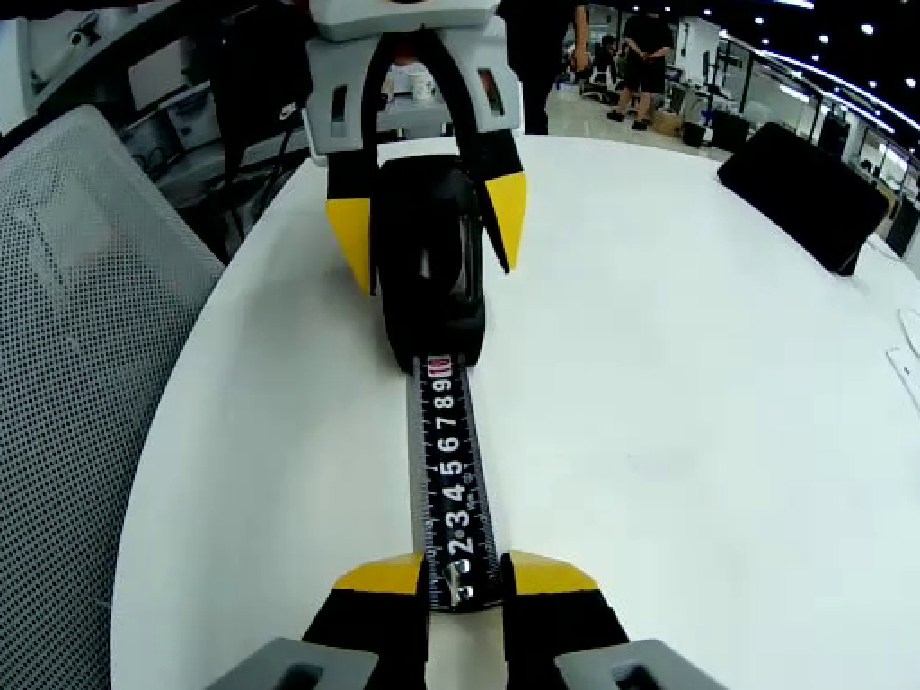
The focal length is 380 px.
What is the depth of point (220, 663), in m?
0.092
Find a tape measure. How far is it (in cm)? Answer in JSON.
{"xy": [462, 559], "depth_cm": 11.6}
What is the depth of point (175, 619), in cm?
10.1
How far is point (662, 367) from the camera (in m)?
0.178
